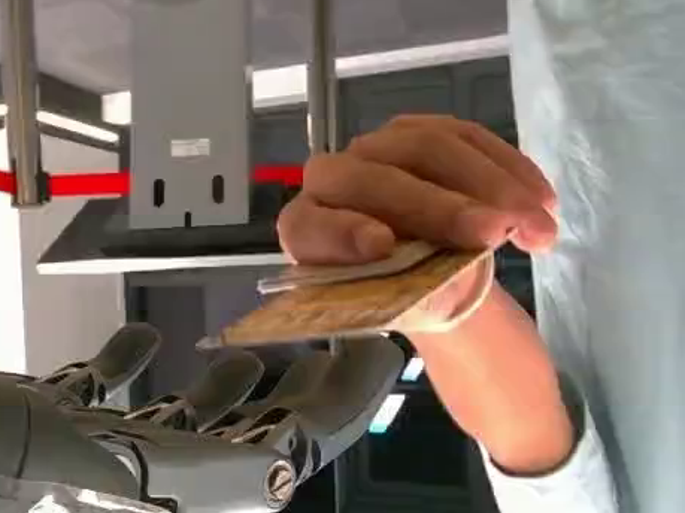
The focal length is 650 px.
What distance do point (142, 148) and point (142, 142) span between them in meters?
0.011

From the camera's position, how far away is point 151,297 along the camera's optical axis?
3.986 metres

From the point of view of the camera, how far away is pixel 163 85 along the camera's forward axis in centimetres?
110.3

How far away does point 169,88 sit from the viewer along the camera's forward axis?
1103 mm

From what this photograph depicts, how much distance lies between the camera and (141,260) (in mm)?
1026

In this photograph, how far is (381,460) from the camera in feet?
12.514

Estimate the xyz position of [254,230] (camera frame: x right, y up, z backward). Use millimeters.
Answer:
(-149, 43, -1069)

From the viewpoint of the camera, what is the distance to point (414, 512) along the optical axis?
3.793 metres

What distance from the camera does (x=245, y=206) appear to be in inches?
42.48

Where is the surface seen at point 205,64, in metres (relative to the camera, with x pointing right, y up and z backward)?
(-0.242, 0.337, -1.113)

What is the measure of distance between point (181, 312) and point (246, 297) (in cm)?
43.1

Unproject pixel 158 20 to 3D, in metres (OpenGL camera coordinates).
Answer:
(-0.327, 0.423, -1.117)

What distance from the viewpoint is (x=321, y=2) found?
1.507 metres

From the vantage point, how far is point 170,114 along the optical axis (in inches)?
43.19
